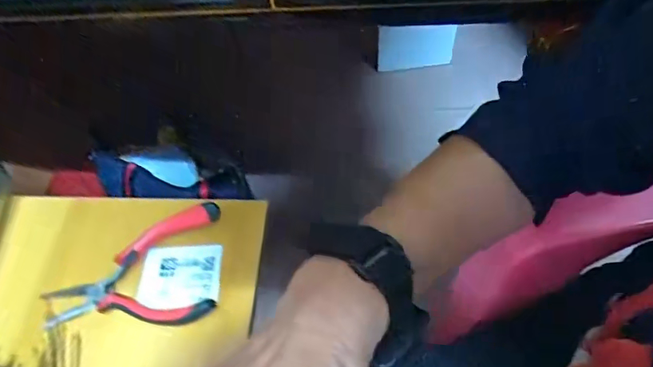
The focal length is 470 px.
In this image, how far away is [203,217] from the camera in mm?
366

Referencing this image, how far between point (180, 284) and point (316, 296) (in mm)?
178

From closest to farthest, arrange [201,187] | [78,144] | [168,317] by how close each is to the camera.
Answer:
[168,317] → [201,187] → [78,144]

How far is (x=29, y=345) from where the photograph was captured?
1.106 ft

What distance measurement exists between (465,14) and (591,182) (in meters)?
0.135

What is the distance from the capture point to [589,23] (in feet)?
0.958

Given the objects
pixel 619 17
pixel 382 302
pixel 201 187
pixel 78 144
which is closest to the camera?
pixel 382 302

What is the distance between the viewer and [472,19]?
11.88 inches

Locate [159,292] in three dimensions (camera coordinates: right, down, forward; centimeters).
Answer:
(-12.7, 8.3, 35.8)

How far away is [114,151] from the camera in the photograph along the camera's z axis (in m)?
0.860

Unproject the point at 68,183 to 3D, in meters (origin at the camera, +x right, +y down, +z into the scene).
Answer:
(-0.516, -0.001, 0.942)

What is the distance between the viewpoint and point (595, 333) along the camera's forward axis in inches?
12.83

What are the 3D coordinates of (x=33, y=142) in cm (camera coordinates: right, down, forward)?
(-53.1, -7.5, 85.6)

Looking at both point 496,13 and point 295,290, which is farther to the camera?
point 496,13

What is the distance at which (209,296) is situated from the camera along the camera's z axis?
1.153ft

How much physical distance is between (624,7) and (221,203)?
0.310 m

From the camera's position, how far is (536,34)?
31.0 centimetres

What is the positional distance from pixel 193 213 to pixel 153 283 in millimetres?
60

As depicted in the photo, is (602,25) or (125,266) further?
(125,266)

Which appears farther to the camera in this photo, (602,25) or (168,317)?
(168,317)

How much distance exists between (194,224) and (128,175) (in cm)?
41.9

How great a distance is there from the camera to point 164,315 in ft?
1.097

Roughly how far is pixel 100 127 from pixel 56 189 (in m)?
0.226
